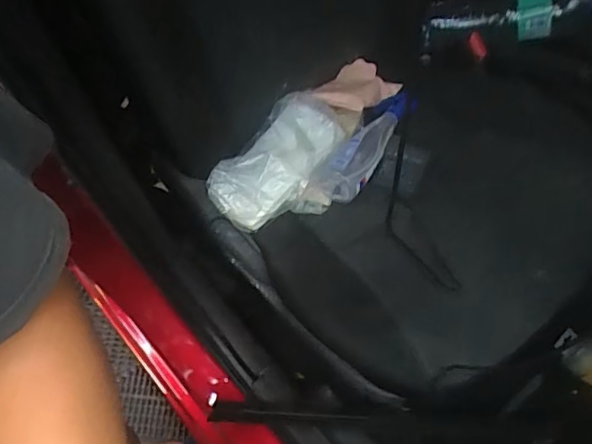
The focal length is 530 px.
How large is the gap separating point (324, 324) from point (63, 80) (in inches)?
16.77

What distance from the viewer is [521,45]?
0.879 m

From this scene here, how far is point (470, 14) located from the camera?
2.987 feet

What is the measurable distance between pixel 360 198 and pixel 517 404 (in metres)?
0.447

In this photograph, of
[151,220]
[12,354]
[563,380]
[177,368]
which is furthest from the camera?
[563,380]

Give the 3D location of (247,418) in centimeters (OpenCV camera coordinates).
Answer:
(-7.3, 29.3, 79.0)

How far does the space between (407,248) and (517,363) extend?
15.08 inches

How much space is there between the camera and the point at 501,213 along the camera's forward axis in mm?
740

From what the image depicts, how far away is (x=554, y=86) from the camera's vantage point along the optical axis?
90.5cm

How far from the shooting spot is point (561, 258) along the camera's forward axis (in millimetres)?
695

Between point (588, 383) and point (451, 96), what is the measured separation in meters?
0.541

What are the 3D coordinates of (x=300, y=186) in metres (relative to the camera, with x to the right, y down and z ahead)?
(0.006, -0.049, 0.737)

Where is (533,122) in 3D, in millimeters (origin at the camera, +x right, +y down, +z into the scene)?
(352, -148, 795)

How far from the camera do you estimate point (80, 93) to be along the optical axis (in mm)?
592

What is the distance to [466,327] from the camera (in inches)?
25.28

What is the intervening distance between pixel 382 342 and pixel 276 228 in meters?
0.230

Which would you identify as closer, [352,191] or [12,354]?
[12,354]

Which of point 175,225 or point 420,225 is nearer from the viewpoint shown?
point 420,225

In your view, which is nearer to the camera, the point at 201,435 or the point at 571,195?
the point at 571,195

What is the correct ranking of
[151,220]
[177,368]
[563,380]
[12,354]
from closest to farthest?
[12,354] < [151,220] < [177,368] < [563,380]

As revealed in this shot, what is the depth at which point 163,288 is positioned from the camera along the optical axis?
0.762 meters

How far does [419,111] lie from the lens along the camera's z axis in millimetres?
808

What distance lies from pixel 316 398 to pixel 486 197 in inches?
15.68
